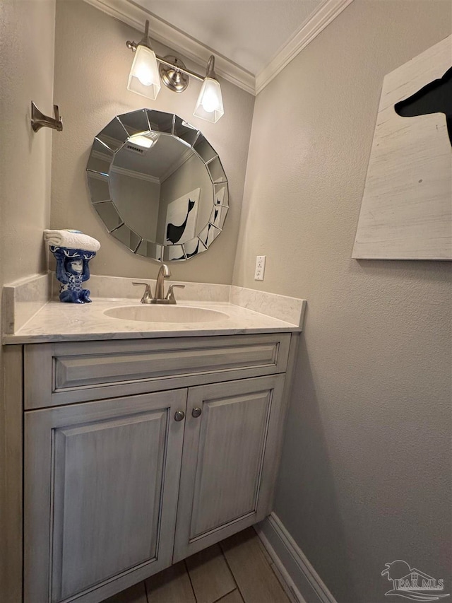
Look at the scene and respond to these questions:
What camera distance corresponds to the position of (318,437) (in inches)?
35.9

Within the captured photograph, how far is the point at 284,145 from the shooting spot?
114 centimetres

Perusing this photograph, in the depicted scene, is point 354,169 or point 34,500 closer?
point 34,500

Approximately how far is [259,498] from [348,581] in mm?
367

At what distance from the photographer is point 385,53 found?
75 cm

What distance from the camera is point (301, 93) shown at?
41.8 inches

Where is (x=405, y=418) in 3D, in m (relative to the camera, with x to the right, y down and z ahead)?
(0.48, 0.32, 0.67)

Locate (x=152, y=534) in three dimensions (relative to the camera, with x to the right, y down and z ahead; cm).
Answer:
(-24, 77, 82)

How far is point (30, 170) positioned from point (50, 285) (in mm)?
463

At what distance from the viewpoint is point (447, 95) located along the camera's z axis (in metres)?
0.60

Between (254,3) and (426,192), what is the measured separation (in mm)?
1015

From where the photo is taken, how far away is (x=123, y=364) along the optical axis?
26.8 inches

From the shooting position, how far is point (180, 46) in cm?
114

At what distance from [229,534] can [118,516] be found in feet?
1.64

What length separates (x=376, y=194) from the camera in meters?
0.75

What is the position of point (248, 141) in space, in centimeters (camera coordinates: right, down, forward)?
(13, -91, 141)

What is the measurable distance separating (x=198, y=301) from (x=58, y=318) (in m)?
0.75

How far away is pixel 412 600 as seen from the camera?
62 centimetres

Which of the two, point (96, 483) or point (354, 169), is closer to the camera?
point (96, 483)

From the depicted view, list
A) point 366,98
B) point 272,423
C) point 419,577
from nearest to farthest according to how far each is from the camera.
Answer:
point 419,577
point 366,98
point 272,423

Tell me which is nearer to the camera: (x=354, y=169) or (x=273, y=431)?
(x=354, y=169)

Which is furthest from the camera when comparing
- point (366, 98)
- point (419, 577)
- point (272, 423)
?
point (272, 423)

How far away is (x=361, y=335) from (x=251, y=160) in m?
1.13
